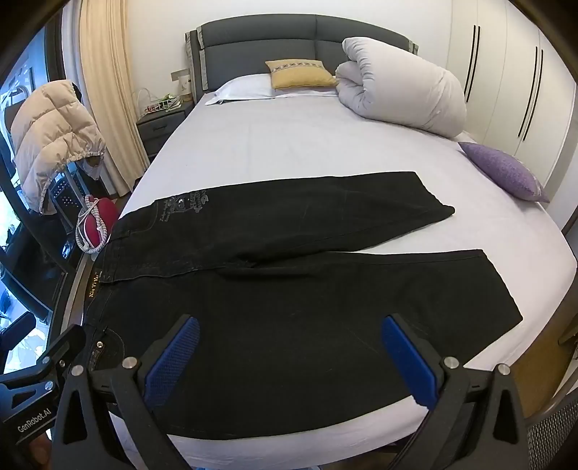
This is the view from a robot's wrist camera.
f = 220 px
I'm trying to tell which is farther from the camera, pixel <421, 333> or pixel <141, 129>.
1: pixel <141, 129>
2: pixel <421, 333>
1
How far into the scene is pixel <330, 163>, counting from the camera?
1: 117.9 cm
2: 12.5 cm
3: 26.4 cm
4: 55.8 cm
4
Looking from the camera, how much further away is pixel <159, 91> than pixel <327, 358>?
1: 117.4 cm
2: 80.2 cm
1
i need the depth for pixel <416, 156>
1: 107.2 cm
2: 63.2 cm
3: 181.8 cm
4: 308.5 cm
2
